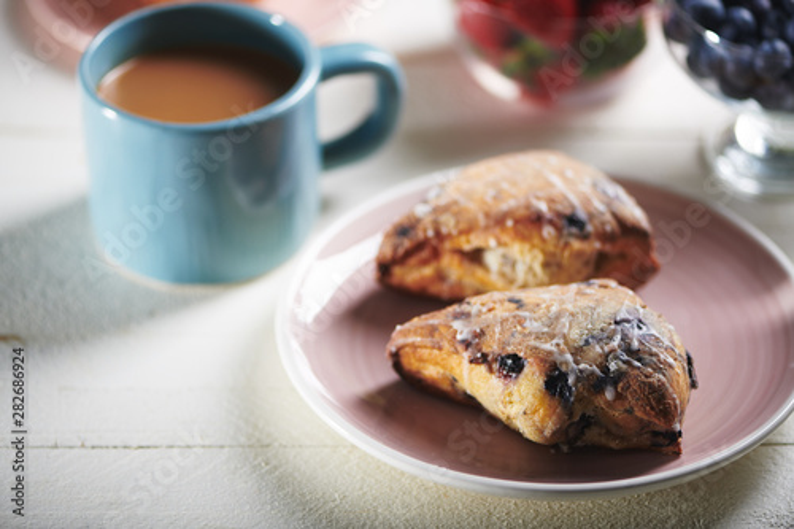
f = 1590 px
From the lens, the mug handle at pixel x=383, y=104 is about 64.0cm away.
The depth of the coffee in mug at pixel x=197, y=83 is 60.7cm.
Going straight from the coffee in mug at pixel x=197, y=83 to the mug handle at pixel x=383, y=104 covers 7.9cm.
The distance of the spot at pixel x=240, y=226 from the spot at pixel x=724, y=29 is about 20.5cm.
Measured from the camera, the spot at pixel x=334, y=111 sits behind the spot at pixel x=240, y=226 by 10.8cm.
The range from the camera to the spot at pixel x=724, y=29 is 62.2cm.
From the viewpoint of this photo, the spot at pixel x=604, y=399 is 51.1cm away.
